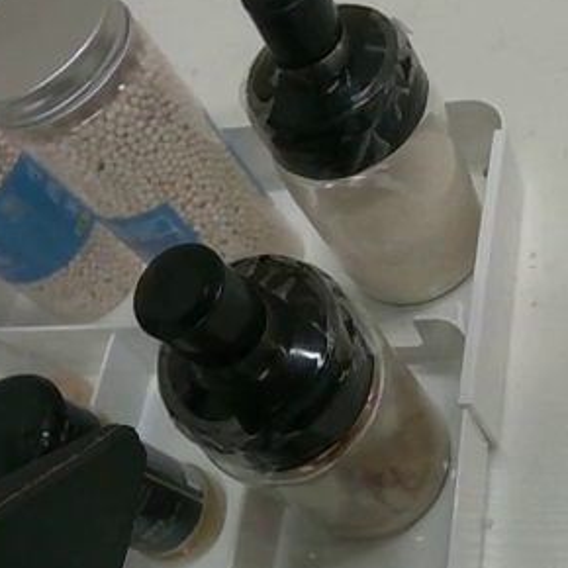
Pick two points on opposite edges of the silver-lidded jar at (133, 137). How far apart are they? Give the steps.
True size ≈ 5.3 cm
Opposite edges: (74, 189), (189, 89)
Size in pixels = √((189 − 74)² + (189 − 89)²) = 152 px
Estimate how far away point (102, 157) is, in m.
0.25
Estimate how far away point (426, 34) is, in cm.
40.4
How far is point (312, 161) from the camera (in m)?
0.25
